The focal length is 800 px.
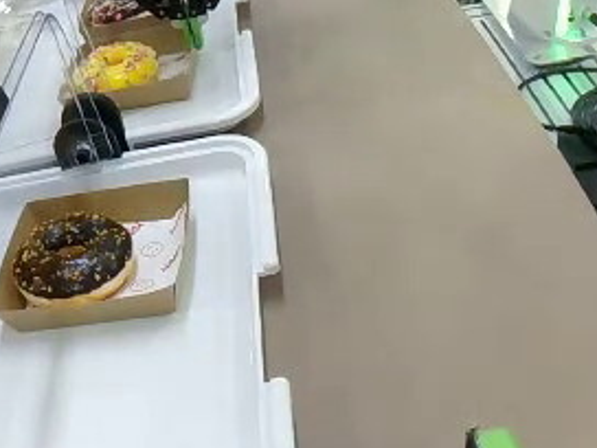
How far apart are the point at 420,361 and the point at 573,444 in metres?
0.113

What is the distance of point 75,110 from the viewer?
0.653 meters

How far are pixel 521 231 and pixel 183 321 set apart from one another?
0.835 feet

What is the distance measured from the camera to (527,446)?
436 millimetres

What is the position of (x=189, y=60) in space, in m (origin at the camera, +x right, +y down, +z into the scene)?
(-0.112, -0.173, 0.823)

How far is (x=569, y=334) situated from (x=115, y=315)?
1.010 ft

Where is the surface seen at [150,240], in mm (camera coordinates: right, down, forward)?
(-113, 13, 601)

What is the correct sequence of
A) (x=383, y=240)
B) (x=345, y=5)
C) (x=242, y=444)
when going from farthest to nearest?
(x=345, y=5) > (x=383, y=240) > (x=242, y=444)

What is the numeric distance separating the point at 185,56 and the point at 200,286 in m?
0.365

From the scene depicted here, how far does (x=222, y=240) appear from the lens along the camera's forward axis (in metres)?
0.599

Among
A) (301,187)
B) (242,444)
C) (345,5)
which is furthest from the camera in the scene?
(345,5)

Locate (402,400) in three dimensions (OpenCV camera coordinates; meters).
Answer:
(0.065, 0.106, 0.474)

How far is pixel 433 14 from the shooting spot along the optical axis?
2.842 feet

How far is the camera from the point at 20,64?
476mm

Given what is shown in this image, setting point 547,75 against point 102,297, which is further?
point 547,75

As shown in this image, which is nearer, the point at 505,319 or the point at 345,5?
the point at 505,319

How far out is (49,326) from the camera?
0.544 m

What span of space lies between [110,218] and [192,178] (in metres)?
0.077

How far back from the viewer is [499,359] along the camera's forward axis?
488mm

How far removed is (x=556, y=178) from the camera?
2.024 feet

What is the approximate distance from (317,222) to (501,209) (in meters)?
0.143

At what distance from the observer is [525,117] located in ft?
2.253

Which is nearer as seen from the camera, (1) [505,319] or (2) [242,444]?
(2) [242,444]
